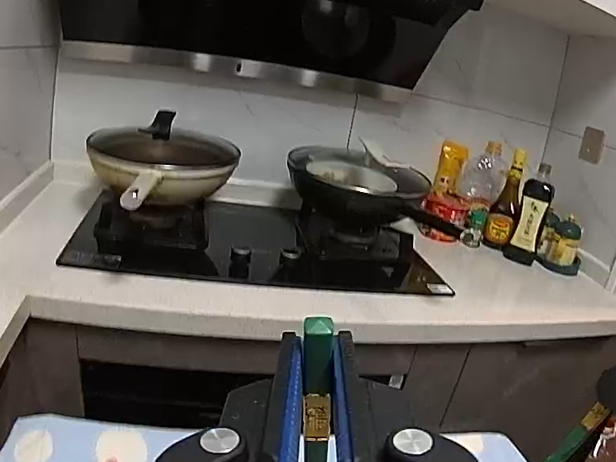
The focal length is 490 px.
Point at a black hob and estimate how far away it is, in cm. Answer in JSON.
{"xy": [348, 263], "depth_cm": 101.6}
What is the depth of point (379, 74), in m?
1.172
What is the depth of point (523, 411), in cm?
100.6
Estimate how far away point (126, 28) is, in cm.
100.4
